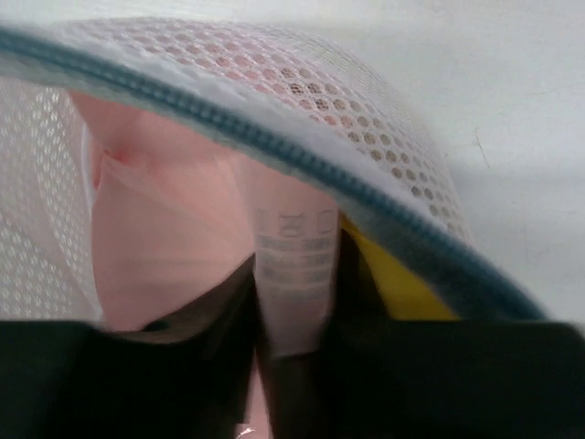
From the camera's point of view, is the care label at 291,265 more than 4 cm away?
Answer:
Yes.
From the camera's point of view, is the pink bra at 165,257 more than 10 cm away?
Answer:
Yes.
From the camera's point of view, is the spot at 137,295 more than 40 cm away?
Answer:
No.
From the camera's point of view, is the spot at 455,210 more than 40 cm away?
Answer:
No.
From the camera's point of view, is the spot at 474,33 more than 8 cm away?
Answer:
Yes.
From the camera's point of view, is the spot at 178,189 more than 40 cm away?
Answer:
No.
